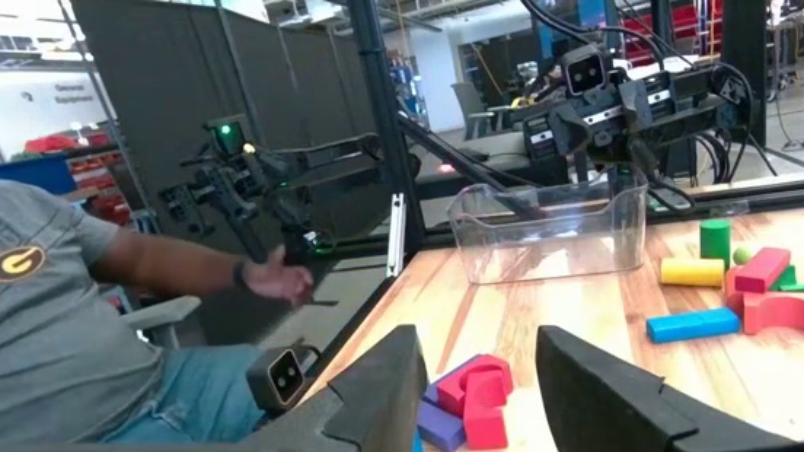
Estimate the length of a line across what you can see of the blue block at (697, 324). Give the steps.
Physical size ~ 7.8 cm
Edge pixels: (649, 331), (738, 319)
Apparent size = sqrt((738 - 649)**2 + (331 - 319)**2) = 90 px
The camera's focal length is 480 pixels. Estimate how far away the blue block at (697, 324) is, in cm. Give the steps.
Depth = focal length * physical size / apparent size = 480 * 7.8 / 90 = 41.6 cm
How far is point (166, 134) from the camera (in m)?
1.599
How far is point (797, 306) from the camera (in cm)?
41.0
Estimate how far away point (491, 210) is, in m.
0.757
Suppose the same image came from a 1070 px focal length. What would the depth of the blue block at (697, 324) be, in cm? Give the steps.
Depth = focal length * physical size / apparent size = 1070 * 7.8 / 90 = 92.7 cm
